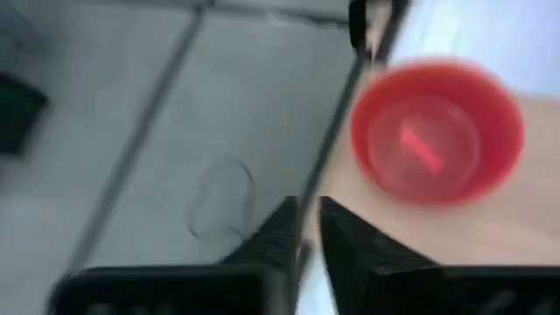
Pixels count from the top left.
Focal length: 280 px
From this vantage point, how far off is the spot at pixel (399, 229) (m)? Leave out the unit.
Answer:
0.264
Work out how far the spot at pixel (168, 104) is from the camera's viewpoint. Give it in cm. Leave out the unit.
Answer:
170.7
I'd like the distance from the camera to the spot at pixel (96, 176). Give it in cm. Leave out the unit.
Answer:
173.2
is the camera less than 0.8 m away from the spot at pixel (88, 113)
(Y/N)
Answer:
N
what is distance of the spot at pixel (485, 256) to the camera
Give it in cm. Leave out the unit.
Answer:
23.8
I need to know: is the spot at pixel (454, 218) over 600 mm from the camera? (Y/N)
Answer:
N
